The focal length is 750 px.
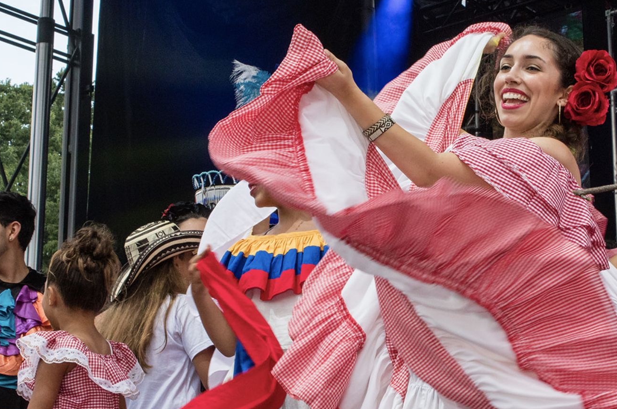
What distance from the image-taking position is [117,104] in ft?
18.8

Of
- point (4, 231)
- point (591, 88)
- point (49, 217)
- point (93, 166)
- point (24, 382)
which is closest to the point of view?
point (591, 88)

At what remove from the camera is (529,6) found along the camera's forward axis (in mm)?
7363

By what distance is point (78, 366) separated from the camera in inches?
103

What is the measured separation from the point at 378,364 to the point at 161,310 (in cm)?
142

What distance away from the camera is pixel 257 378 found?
2.00 metres

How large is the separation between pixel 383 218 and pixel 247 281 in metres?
1.28

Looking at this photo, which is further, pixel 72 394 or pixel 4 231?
pixel 4 231

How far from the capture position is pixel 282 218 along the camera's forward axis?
2.83 m

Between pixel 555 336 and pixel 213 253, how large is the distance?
1.07 m

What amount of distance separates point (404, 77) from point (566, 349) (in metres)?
1.08

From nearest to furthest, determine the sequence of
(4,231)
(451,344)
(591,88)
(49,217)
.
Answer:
(451,344) → (591,88) → (4,231) → (49,217)

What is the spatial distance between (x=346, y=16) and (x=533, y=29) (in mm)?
5491

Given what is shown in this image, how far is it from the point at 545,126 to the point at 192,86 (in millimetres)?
4499

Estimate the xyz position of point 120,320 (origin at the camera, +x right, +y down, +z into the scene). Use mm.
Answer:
(-732, 452, 2994)

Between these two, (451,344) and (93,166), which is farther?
(93,166)

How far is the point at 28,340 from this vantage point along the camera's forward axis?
8.34 ft

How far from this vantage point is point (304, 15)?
711cm

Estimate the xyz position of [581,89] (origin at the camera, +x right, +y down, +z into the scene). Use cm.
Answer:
(74, -31, 200)

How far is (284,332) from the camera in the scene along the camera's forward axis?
2.44 m

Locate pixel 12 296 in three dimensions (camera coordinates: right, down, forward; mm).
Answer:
(-1393, 436, 3653)

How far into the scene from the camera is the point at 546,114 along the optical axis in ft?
6.77

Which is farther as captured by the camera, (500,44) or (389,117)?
(500,44)
